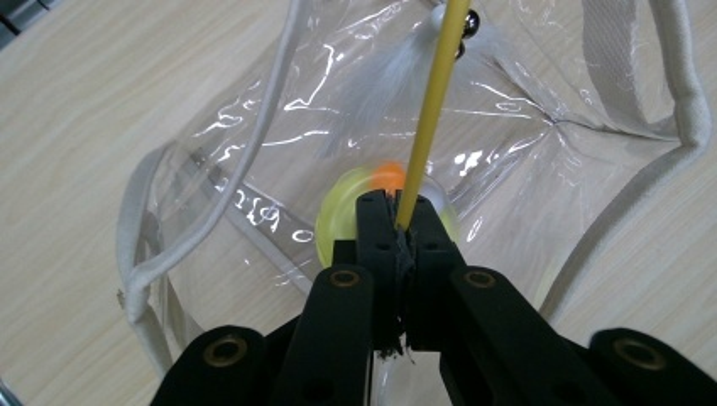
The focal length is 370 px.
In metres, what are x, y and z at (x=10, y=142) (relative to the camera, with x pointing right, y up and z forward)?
(-0.282, 0.049, 0.296)

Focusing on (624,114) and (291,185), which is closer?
(624,114)

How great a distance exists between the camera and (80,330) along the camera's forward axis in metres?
0.29

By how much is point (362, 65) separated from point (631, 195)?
0.23 meters

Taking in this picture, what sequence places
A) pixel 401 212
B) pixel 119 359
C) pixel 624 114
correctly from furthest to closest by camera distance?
pixel 119 359 → pixel 624 114 → pixel 401 212

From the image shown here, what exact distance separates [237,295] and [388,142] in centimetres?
17.2

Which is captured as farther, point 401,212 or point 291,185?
point 291,185

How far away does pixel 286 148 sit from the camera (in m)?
0.30

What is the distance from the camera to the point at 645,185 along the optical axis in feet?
0.37

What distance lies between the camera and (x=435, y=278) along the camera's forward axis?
0.282 ft

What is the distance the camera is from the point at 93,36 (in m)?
0.30

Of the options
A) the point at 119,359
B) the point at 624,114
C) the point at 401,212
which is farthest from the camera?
the point at 119,359

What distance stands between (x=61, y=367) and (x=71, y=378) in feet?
0.04

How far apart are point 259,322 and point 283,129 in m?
0.16

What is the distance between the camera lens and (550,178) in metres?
0.30

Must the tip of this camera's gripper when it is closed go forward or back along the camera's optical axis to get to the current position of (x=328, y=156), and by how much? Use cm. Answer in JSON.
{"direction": "forward", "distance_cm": 18.3}

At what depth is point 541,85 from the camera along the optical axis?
11.84 inches

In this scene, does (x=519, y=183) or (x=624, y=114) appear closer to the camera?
(x=624, y=114)

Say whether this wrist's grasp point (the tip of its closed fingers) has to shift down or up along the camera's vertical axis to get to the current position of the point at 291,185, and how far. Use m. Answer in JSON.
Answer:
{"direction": "up", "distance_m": 0.022}

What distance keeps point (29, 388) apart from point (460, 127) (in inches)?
15.83

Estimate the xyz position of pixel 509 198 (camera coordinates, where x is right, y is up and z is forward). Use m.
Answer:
(0.123, 0.004, 0.297)

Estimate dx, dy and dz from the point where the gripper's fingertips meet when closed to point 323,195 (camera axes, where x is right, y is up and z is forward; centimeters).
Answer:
(-3.7, 1.4, 18.2)

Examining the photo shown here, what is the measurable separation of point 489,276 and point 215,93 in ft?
0.93

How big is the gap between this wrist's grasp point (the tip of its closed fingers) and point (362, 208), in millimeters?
16

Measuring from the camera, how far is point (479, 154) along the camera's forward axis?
0.978 ft

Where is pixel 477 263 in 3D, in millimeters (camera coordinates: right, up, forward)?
(96, -48, 295)

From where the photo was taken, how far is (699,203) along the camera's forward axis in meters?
0.30
